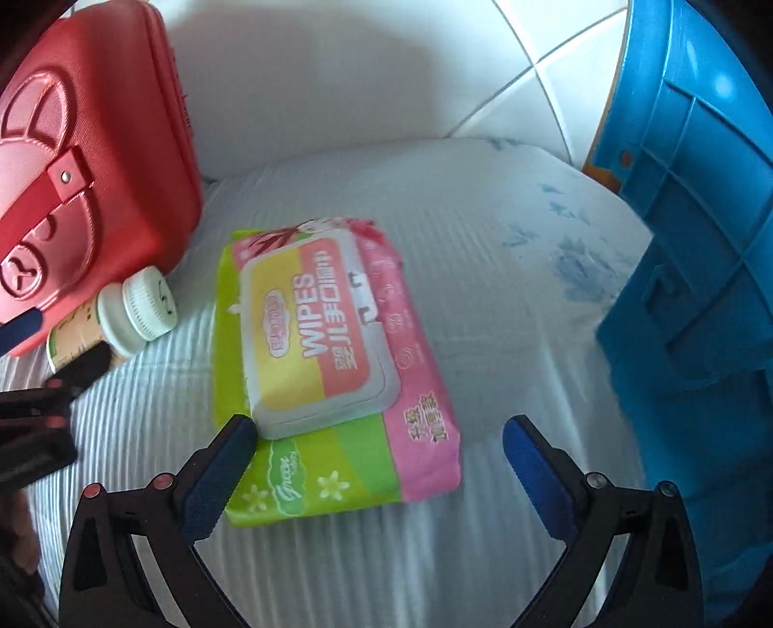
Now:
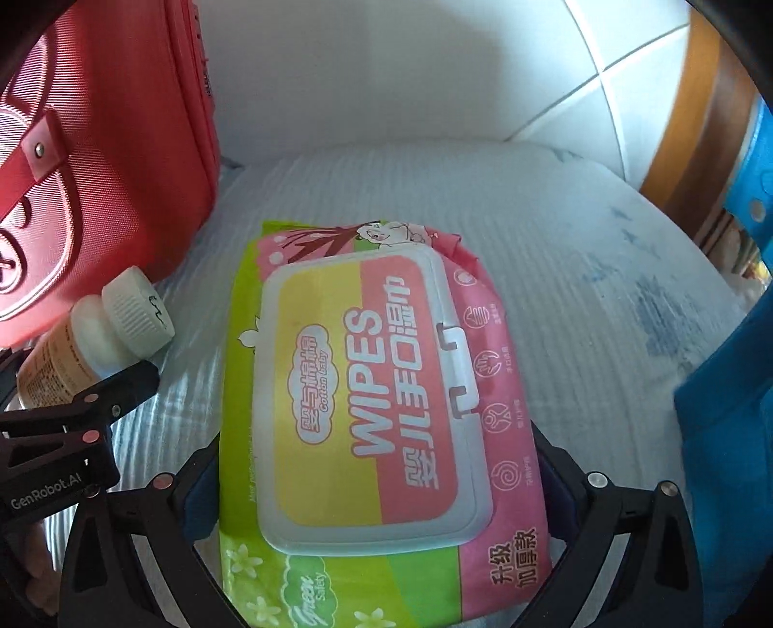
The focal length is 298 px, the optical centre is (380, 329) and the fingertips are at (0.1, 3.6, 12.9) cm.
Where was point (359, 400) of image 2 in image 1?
[304, 325]
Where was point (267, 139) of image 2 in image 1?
[240, 155]
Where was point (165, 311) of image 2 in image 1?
[171, 299]
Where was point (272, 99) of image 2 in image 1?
[242, 121]
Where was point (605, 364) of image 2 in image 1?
[519, 308]
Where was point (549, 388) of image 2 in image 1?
[467, 327]
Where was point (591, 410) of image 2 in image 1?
[504, 343]
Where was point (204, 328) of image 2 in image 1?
[199, 310]
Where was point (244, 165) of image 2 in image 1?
[220, 179]
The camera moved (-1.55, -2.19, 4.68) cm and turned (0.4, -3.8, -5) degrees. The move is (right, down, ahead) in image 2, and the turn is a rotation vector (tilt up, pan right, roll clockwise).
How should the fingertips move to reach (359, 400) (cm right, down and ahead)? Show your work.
In image 1: (304, 325)
Lens distortion: small
Without the rotation = (304, 325) rotated by (-0.4, 3.8, 5) degrees = (325, 321)
Disparity in y = 321 - 400 = -79 px
Pixels from centre = 321 - 329 = -8 px
Depth = (focal length · move down - pixels from centre · move ahead) / disparity = (298 · (-2.19) - (-8) · 4.68) / (-79) = (-652.62 - (-37.44)) / (-79) = -615.18 / (-79) = 7.8 cm
Right of the camera = (x - centre x) · depth / focal length = (359 - 380) · 7.8 / 298 = -0.5 cm
Down from the camera = (y - centre y) · depth / focal length = (400 - 329) · 7.8 / 298 = 1.9 cm
From the fingertips = (right, down, depth) - fingertips = (-0.5, 1.9, 7.8) - (0.1, 3.6, 12.9) = (-0.6, -1.7, -5.1) cm
Between the fingers? no
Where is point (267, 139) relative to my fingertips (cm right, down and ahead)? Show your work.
In image 1: (240, 155)
Lens distortion: too large to triangulate
Depth by eye ≈ 22.5 cm
Right of the camera ≈ -10.7 cm
Down from the camera ≈ -18.0 cm
From the fingertips = (right, down, depth) - fingertips = (-10.7, -18.0, 22.5) - (0.1, 3.6, 12.9) = (-10.8, -21.6, 9.6) cm
Between the fingers? no
